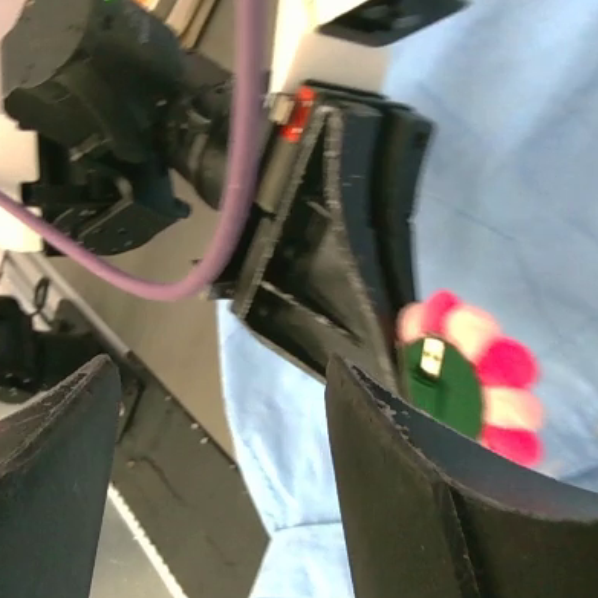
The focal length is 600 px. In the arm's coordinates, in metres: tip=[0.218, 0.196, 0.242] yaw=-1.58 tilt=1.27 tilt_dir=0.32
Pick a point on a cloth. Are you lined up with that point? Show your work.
Cloth: at (571, 210)
Spot straight below the gripper: (415, 384)
Error right in the image ≈ 0.023 m
Error up in the image ≈ 0.096 m
Image right, in the arm's axes = (cos(yaw), sin(yaw)) = (cos(-1.58), sin(-1.58)) = (-0.009, -1.000)
Image up, in the arm's axes = (-sin(yaw), cos(yaw)) = (1.000, -0.009)
Move = error right * image right + error up * image up = 0.023 * (-0.009, -1.000) + 0.096 * (1.000, -0.009) = (0.096, -0.024) m
Target = tip + move = (0.218, 0.196) + (0.096, -0.024) = (0.314, 0.172) m
Distance to move = sqrt(0.096^2 + (-0.024)^2) = 0.099 m
Lined up (within 0.02 m)? 0.099 >= 0.02, so no
